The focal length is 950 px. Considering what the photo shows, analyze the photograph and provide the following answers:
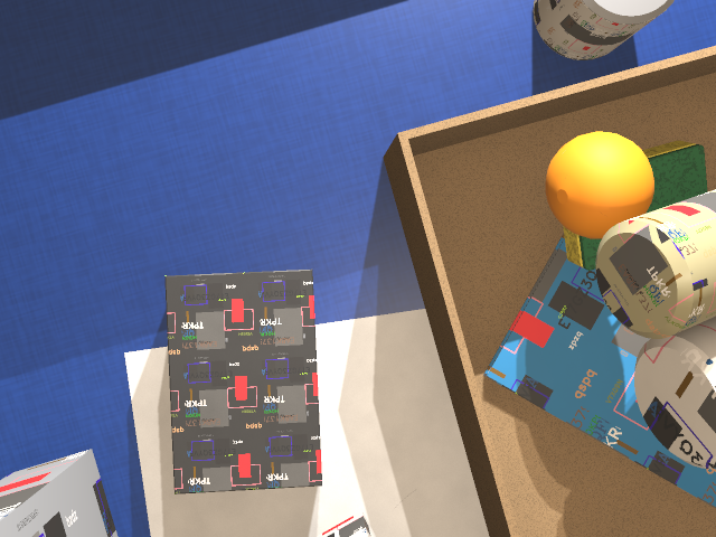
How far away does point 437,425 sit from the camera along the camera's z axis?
701 millimetres

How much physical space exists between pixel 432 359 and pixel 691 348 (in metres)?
0.192

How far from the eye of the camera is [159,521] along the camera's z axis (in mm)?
690

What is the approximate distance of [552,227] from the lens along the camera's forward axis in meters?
0.704

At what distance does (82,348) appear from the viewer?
689 millimetres

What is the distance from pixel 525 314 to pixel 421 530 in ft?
0.580

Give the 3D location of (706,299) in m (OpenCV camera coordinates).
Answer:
(0.200, 0.018, 0.544)

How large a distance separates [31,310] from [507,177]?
36.1 cm

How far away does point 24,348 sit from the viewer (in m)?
0.687

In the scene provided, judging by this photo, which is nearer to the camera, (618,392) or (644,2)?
(644,2)

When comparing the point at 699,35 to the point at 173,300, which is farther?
the point at 699,35

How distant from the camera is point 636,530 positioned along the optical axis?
705mm

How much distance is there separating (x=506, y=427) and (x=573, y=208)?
0.193 m

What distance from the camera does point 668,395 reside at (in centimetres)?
61.0

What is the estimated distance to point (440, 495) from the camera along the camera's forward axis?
70.1 cm

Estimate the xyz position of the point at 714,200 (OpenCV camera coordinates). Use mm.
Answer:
(217, -41, 577)

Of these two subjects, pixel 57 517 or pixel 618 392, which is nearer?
pixel 57 517

